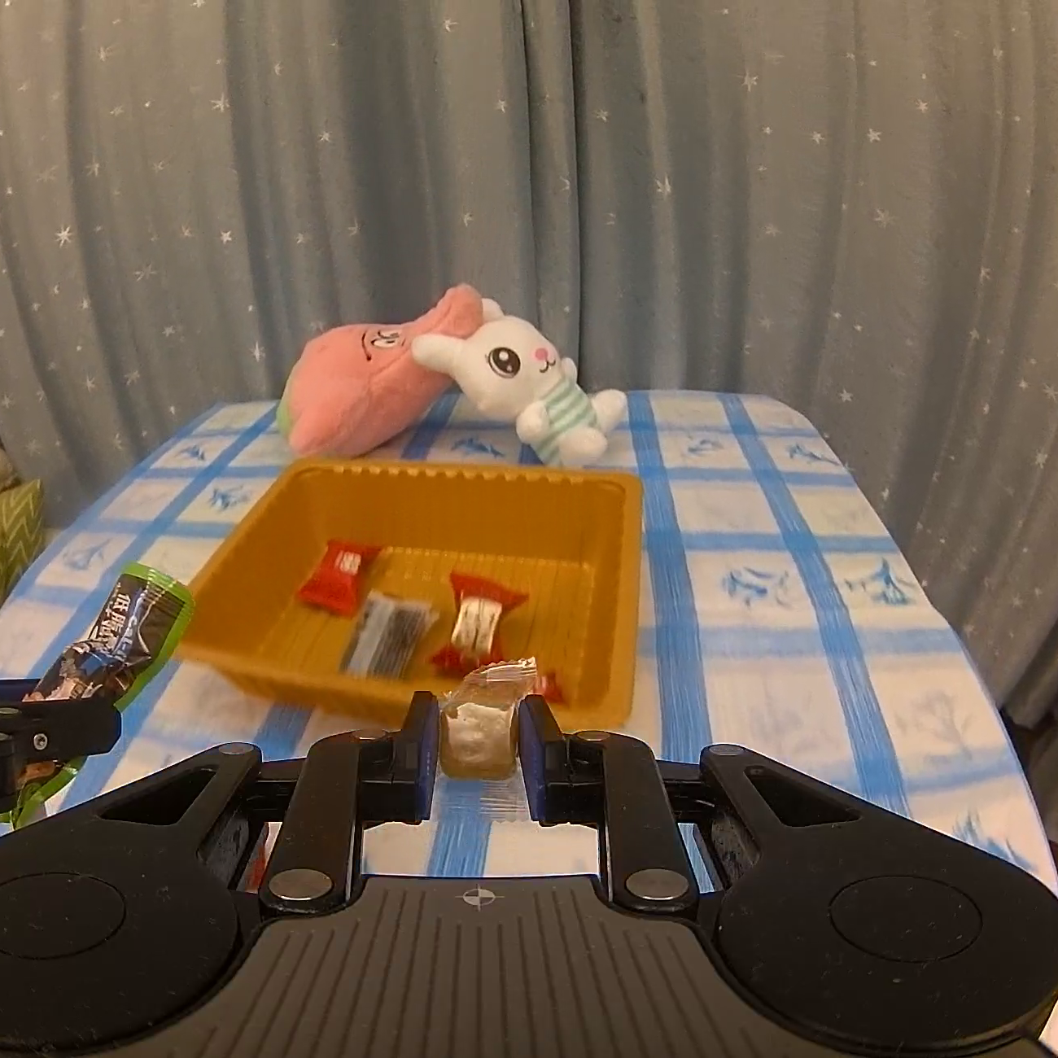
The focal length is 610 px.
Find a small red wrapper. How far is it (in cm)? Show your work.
Position in the image: (332, 589)
Opposite edges: (324, 608), (350, 542)
Apparent span = √((350 - 324)² + (608 - 542)²) = 71 px
Real span ≈ 5.2 cm
Depth = focal length × real span / apparent span = 610 × 5.2 / 71 = 44.7 cm
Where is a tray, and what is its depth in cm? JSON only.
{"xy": [558, 538], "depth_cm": 44.1}
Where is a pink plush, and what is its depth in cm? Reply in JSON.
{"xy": [355, 387], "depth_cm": 54.9}
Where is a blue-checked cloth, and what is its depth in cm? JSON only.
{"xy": [789, 633], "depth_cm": 37.3}
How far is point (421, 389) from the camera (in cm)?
57.5
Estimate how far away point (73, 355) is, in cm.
81.4
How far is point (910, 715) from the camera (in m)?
0.30
